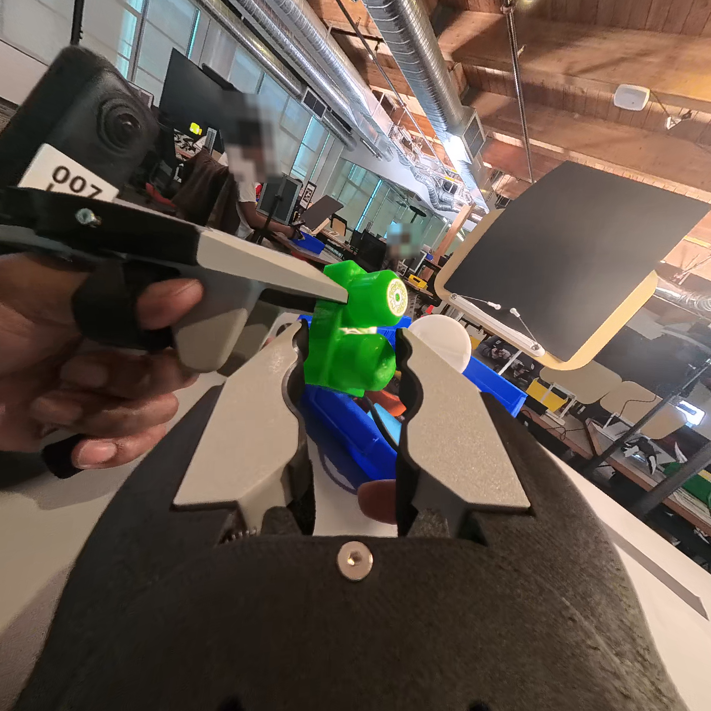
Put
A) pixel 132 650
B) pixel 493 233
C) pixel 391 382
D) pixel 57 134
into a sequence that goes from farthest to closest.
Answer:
pixel 493 233 → pixel 391 382 → pixel 57 134 → pixel 132 650

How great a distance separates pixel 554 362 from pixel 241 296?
1.923 feet

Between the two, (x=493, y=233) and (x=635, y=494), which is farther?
(x=635, y=494)

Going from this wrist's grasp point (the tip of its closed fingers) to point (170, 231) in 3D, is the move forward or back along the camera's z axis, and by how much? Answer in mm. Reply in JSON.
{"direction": "back", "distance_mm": 37}

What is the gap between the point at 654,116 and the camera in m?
3.112

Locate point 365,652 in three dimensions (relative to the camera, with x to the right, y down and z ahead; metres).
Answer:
(0.001, 0.041, 0.041)

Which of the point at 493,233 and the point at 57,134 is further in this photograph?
the point at 493,233

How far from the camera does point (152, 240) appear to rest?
11.5 centimetres

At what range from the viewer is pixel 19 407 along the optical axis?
132mm

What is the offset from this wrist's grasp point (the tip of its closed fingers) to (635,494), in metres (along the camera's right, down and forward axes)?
(1.323, 0.671, 1.257)

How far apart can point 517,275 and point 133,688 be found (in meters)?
0.701

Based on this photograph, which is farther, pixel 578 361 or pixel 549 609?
pixel 578 361

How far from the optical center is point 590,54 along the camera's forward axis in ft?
8.608

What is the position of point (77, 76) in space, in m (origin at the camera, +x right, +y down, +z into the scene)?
(-0.129, -0.130, 0.139)

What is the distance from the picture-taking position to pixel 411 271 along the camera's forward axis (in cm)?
421.3

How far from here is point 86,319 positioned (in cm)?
11.0

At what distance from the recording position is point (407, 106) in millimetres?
4992

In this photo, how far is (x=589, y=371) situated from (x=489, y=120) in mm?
4286

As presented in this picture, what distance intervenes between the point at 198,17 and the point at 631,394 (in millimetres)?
7538

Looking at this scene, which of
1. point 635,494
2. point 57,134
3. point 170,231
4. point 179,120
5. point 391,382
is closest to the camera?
point 170,231

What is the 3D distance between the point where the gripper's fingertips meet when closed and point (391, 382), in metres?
0.258

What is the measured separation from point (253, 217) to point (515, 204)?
2005mm

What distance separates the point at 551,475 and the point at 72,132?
0.238 m

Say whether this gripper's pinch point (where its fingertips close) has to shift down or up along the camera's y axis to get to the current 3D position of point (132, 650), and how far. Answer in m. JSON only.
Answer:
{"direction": "down", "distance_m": 0.056}

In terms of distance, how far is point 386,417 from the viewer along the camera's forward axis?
0.336 m

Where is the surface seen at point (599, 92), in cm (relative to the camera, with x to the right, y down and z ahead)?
(262.8, -283.2, 321.5)

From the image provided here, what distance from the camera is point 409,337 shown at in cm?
12.1
